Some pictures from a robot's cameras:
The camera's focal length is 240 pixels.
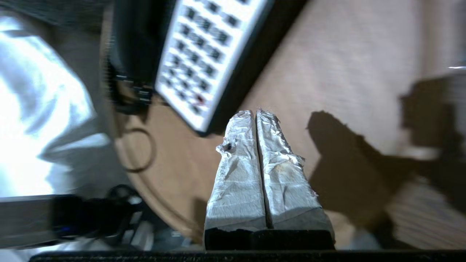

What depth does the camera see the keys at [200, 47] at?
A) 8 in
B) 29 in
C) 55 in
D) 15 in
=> A
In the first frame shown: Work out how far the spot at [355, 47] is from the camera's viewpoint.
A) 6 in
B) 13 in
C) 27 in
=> A
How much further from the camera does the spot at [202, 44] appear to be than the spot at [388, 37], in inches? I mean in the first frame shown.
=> 2 in
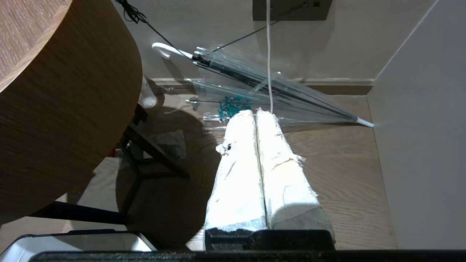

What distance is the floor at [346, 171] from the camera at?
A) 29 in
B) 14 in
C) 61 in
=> A
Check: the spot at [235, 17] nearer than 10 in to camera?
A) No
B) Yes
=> A
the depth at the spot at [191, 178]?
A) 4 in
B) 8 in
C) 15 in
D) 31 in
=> D
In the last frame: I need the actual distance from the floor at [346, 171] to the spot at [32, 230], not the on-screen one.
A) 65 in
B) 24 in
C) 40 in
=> C
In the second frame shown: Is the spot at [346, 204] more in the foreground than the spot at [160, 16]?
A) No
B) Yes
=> A
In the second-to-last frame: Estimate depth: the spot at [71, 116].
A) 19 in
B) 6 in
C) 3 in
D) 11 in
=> A
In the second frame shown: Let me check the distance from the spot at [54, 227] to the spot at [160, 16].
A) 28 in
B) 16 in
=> A
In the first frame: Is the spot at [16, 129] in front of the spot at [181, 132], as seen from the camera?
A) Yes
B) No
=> B
